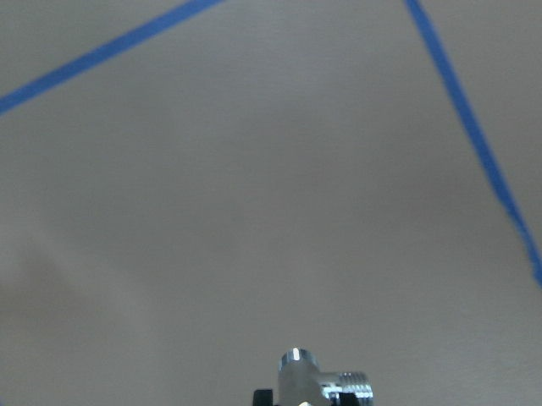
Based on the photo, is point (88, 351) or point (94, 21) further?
point (88, 351)

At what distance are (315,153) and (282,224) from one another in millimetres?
55

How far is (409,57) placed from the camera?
0.266 metres

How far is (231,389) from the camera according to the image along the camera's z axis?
11.51 inches

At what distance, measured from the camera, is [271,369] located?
0.290 meters

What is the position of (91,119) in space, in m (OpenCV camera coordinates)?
(-0.126, -0.057, 0.274)

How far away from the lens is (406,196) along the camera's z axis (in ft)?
0.895

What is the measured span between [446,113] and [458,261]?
0.104 meters

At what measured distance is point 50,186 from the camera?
27.9cm

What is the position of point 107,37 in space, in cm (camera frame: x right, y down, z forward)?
(-11.3, -11.3, 27.0)

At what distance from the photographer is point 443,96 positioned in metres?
0.267

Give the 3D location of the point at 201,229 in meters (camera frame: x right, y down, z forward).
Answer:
(-0.050, 0.020, 0.278)

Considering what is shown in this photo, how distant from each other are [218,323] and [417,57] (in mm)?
234

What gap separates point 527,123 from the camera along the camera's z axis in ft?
0.874

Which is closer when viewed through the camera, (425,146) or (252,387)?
(425,146)

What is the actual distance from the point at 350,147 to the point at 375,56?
6.4cm

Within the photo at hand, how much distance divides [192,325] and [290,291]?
0.077m

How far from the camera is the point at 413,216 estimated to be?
0.274 meters

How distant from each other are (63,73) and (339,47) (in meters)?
0.192

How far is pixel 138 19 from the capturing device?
270mm

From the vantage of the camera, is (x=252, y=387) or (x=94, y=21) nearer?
(x=94, y=21)
